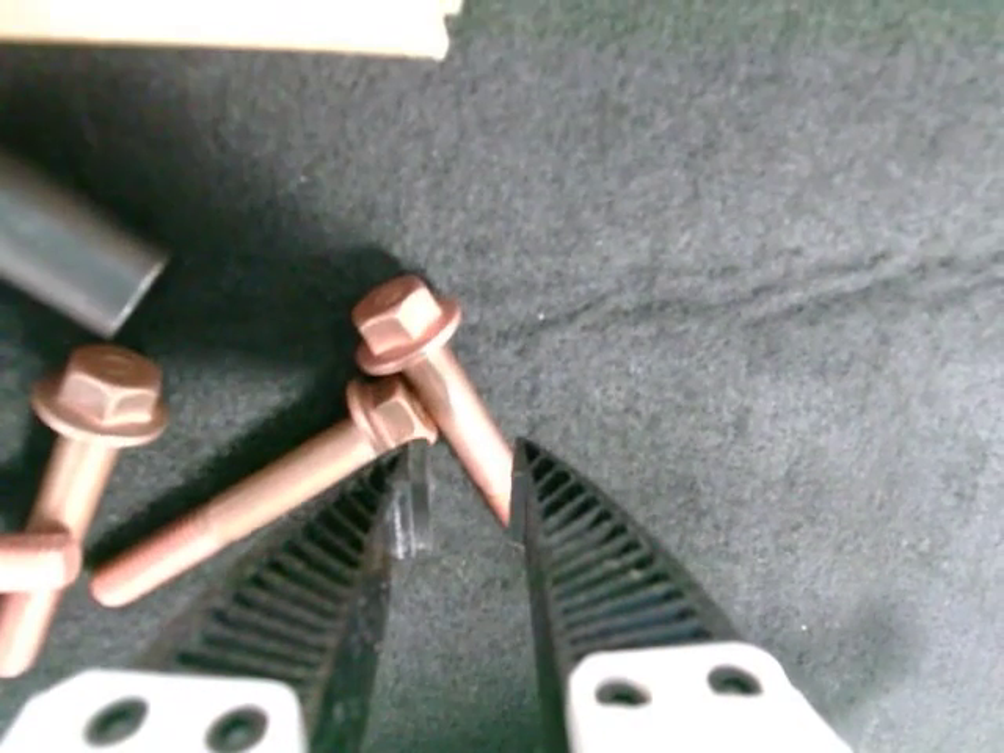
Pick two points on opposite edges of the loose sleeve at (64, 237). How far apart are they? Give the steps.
True size ≈ 1.9 cm
Endpoints: (31, 294), (87, 200)
Apparent size = √((87 - 31)² + (294 - 200)²) = 109 px
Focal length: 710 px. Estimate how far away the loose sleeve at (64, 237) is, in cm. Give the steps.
Depth = focal length · true size / apparent size = 710 · 1.9 / 109 = 12.4 cm
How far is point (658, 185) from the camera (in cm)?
14.9
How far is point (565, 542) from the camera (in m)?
0.100
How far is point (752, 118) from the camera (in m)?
0.146
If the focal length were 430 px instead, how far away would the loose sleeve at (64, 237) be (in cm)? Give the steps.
Depth = focal length · true size / apparent size = 430 · 1.9 / 109 = 7.5 cm
